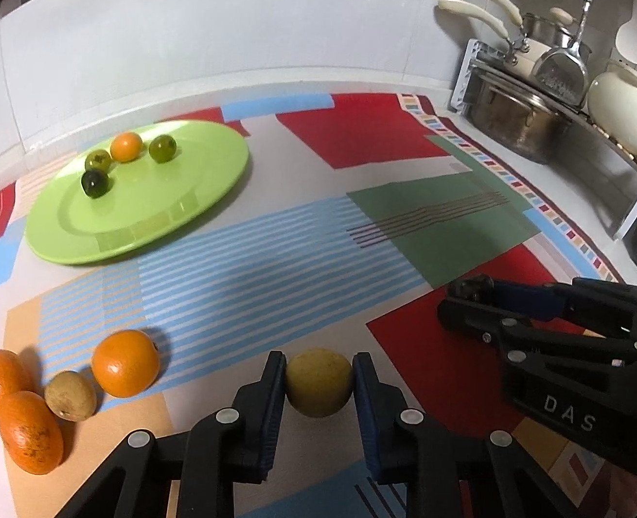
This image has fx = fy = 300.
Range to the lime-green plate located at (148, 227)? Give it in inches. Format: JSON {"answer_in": 7.0}
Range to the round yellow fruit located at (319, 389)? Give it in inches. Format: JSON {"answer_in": 3.8}
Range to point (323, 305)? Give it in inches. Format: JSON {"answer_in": 6.5}
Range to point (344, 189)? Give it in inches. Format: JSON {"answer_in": 9.8}
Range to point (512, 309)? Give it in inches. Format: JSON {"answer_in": 5.7}
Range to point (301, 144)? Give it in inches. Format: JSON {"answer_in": 11.9}
